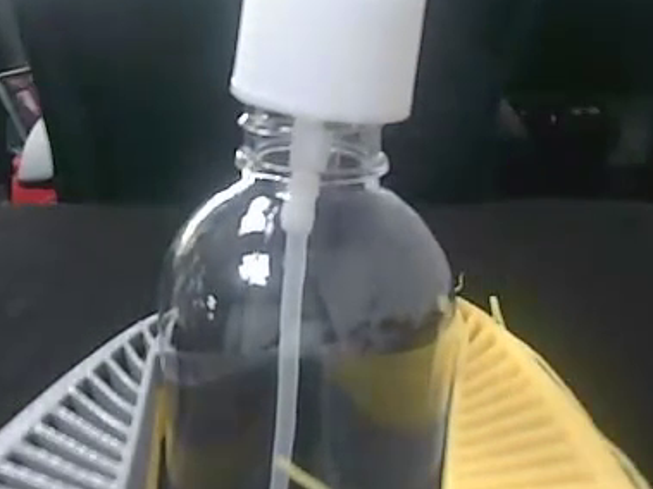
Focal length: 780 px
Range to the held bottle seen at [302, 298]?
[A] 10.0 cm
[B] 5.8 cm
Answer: [A] 10.0 cm
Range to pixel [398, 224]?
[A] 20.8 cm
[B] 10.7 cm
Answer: [B] 10.7 cm
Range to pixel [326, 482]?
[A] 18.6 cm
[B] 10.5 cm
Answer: [B] 10.5 cm
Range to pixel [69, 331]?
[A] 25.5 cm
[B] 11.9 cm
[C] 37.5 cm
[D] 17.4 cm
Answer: [C] 37.5 cm
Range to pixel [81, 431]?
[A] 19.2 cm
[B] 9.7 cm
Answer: [B] 9.7 cm
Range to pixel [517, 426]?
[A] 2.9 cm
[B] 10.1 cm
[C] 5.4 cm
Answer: [B] 10.1 cm
